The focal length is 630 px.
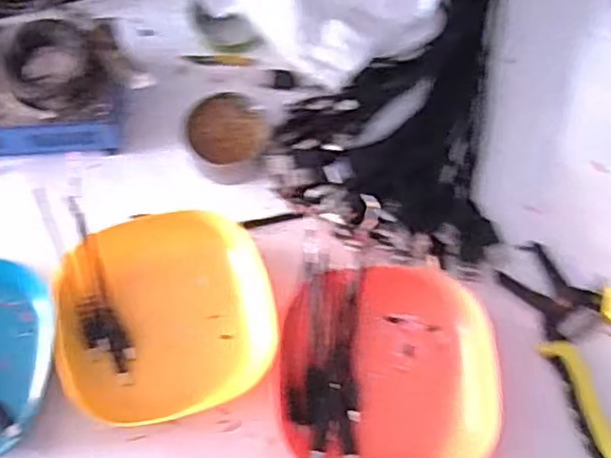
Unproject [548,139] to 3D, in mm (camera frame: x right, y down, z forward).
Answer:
(183, -66, 499)

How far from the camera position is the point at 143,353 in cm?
42.3

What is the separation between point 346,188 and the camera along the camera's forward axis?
1.455 ft

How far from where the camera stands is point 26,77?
459mm

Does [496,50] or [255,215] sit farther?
[496,50]

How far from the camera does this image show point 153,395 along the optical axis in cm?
41.0

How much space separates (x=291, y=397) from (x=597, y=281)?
0.754 feet

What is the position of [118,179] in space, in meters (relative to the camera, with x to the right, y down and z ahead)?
(-0.142, -0.036, 0.480)

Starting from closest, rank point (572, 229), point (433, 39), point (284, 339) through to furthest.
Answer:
point (284, 339) → point (572, 229) → point (433, 39)

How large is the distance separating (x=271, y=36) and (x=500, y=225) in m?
0.233

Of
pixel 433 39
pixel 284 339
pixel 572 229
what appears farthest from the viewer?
pixel 433 39

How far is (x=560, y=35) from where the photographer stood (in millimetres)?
543

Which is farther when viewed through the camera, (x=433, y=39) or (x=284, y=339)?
(x=433, y=39)

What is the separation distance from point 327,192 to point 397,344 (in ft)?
0.382

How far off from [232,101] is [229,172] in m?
0.053

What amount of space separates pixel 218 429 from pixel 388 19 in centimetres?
35.2

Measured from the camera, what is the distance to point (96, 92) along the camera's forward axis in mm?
475

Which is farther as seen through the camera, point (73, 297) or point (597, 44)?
point (597, 44)

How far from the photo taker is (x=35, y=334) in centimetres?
42.6

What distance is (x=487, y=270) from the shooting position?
451 millimetres

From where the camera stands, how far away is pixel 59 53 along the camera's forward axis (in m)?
0.467

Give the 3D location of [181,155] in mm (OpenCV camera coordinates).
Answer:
(-96, -54, 493)

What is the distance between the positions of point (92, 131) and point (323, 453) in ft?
0.939
